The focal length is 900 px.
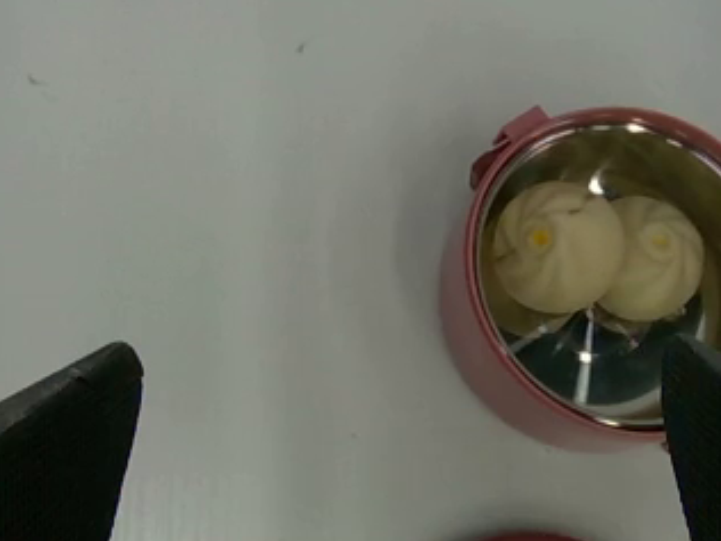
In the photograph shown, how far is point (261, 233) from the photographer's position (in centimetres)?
42.4

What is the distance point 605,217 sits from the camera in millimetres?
377

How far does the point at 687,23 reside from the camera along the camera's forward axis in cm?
47.4

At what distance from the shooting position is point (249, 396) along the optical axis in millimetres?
404

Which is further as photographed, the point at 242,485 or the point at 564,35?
the point at 564,35

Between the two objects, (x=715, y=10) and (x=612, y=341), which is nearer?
(x=612, y=341)

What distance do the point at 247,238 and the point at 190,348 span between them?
0.057 metres

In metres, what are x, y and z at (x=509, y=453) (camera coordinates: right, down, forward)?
(0.068, 0.083, 0.405)

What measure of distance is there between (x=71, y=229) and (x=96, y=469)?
305 millimetres

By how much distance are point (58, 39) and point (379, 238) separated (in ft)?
0.613

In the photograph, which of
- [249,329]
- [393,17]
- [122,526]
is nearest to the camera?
[122,526]

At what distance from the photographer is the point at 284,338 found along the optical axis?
411 mm

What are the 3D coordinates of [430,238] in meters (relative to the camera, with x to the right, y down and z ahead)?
(0.034, -0.016, 0.430)

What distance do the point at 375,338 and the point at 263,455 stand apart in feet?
0.237

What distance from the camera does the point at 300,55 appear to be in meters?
0.451

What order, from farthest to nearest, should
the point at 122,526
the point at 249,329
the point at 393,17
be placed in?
the point at 393,17 > the point at 249,329 > the point at 122,526

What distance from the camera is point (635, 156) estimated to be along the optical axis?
396mm

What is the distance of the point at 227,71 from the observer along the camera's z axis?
44.5 centimetres

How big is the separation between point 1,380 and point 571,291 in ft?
0.822

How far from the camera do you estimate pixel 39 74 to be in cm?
43.7

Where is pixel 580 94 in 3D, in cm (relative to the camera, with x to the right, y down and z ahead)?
(11.5, -9.1, 45.7)

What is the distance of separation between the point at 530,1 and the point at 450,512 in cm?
26.6

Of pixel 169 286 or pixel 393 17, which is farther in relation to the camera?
pixel 393 17
